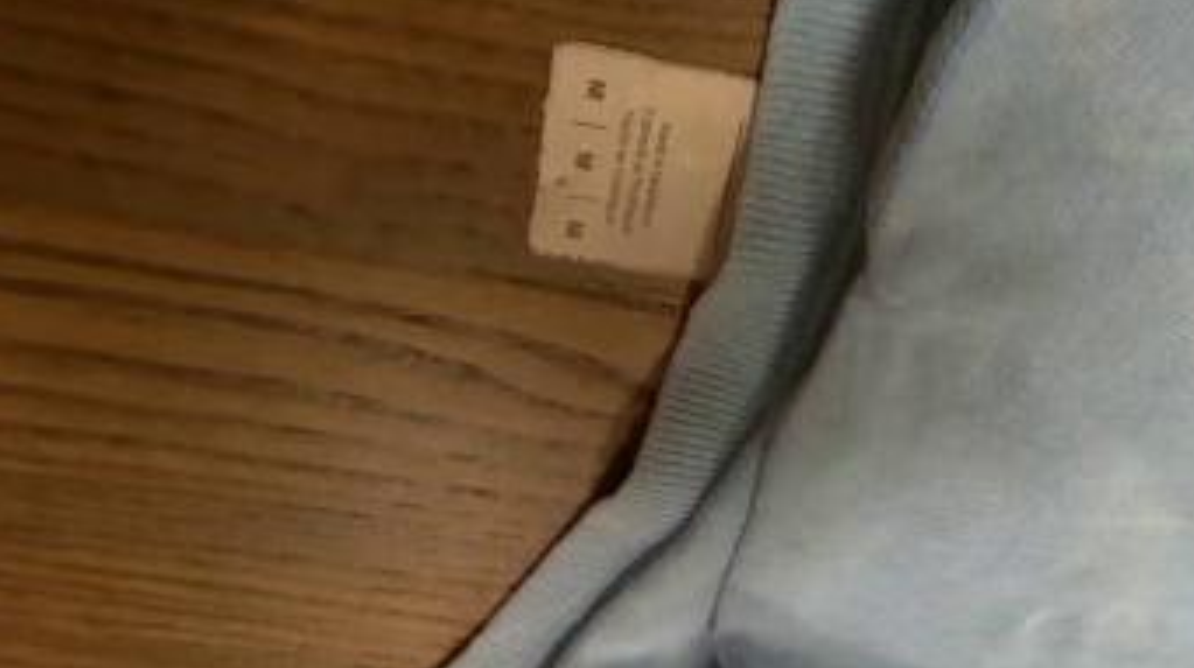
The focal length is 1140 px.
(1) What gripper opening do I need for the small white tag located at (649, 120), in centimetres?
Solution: 2.3 centimetres
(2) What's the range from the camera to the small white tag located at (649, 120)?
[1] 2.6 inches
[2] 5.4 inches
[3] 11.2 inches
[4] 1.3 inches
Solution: [2] 5.4 inches
